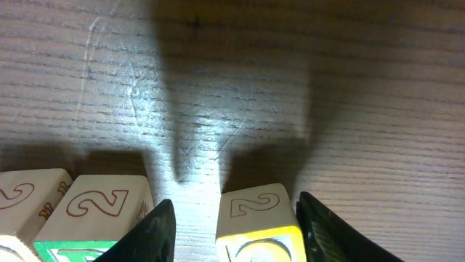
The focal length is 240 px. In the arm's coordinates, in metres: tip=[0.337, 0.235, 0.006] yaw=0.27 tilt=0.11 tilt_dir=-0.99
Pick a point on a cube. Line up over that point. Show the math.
Cube: at (259, 232)
Spot straight below the gripper: (229, 216)
Gap right in the image ≈ 0.010 m
Gap up in the image ≈ 0.000 m
Image right, in the arm's axes = (cos(yaw), sin(yaw)) = (cos(0.27), sin(0.27)) = (0.964, 0.267)
Image up, in the arm's axes = (-sin(yaw), cos(yaw)) = (-0.267, 0.964)
Move = gap right × image right + gap up × image up = 0.010 × (0.964, 0.267) + 0.000 × (-0.267, 0.964) = (0.010, 0.003) m
Target = tip + move = (0.337, 0.235) + (0.010, 0.003) = (0.347, 0.238) m
Distance to move = √(0.010² + 0.003²) = 0.010 m
Lined up to begin with (within 0.02 m)? 0.010 < 0.02, so yes
